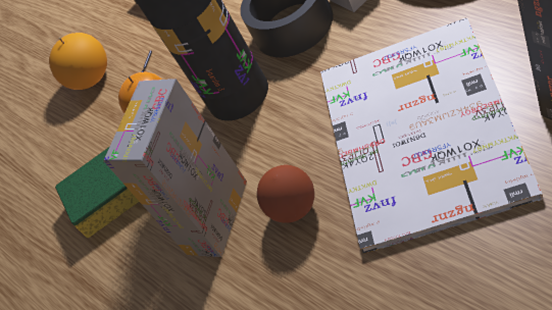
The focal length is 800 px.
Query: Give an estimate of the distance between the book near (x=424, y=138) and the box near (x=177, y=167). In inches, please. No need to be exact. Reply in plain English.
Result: 10 inches or so.
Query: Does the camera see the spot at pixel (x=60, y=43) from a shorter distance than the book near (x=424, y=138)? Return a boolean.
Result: false
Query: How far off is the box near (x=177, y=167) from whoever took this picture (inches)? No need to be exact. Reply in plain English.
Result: Maybe 29 inches.
